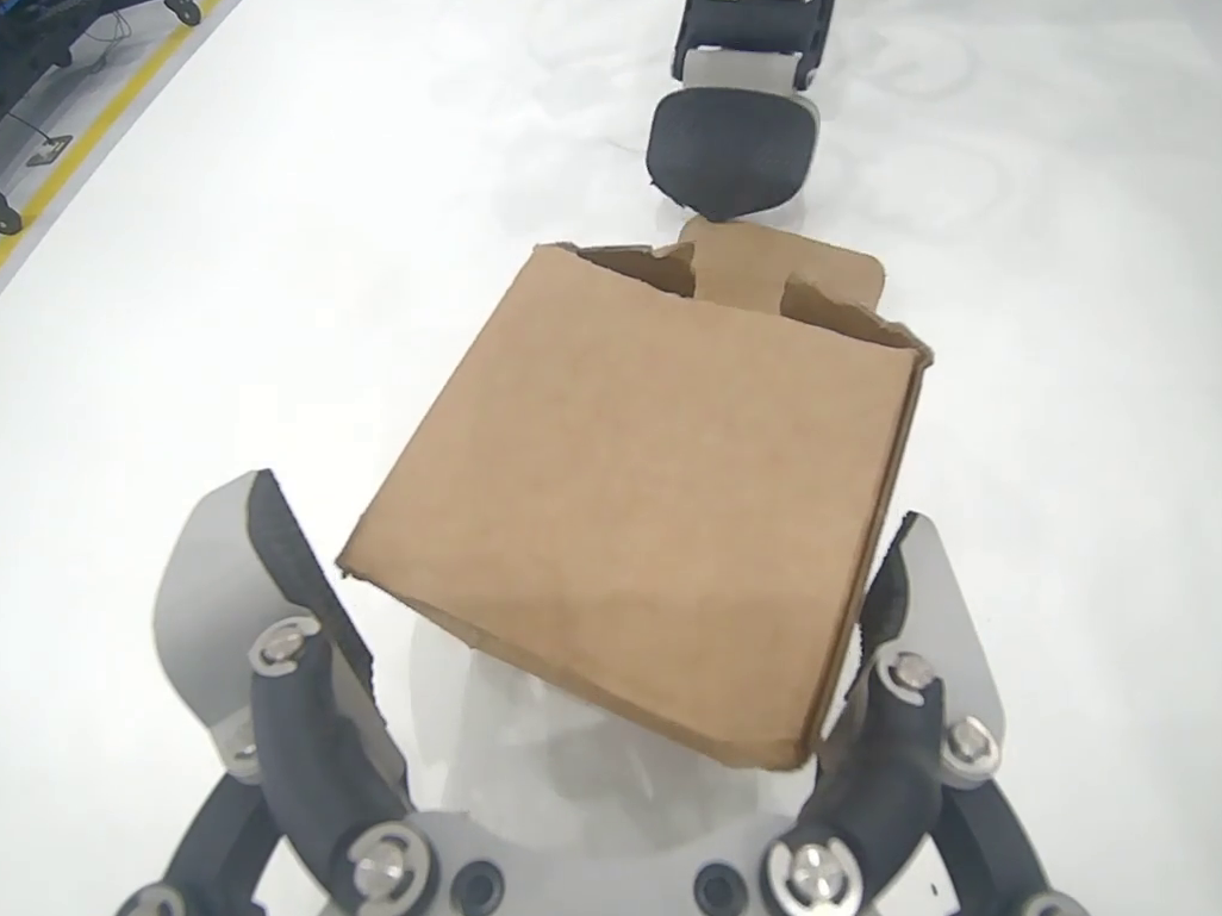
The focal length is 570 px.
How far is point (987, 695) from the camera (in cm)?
8.2
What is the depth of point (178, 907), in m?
0.061
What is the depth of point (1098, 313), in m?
0.198
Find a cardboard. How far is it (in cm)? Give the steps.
Position in the image: (642, 494)
Edges: (464, 357), (874, 545)
Span in pixels = √((874 − 464)² + (545 − 357)²) = 451 px
True span ≈ 7.9 cm
Distance from the camera = focal length × true span ÷ span in pixels = 570 × 7.9 ÷ 451 = 10.0 cm
